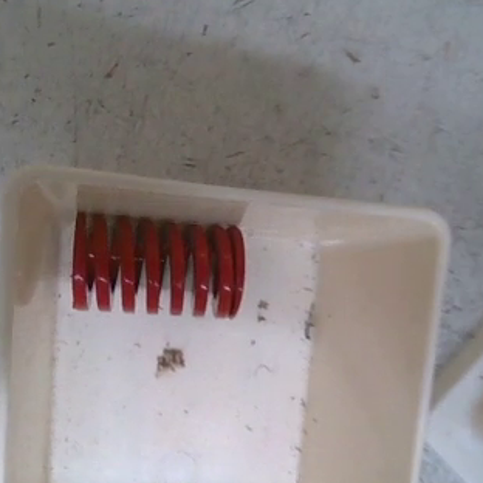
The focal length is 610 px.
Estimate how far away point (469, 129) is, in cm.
23.0
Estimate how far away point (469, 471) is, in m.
0.237
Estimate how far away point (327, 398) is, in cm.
21.1
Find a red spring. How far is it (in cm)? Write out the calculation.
Location: (152, 253)
Endpoints: (73, 260), (243, 270)
Span in the image = sqrt((243 - 73)^2 + (270 - 260)^2) = 170 px
Real span: about 5.0 cm
Depth = focal length * real span / span in the image = 610 * 5.0 / 170 = 17.9 cm
